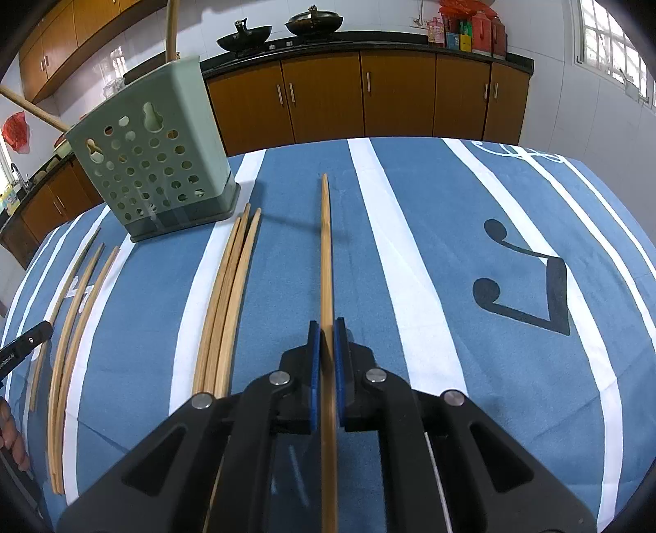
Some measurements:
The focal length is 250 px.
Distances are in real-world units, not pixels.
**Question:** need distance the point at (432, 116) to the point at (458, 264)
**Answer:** About 143.4cm.

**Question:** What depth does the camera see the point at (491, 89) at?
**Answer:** Close to 98.5cm.

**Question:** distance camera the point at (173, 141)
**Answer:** It's 14.7cm away.

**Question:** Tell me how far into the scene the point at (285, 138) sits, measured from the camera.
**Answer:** Somewhere near 122.2cm.

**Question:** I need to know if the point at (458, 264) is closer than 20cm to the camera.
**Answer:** Yes.

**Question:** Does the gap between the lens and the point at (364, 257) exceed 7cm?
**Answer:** Yes.

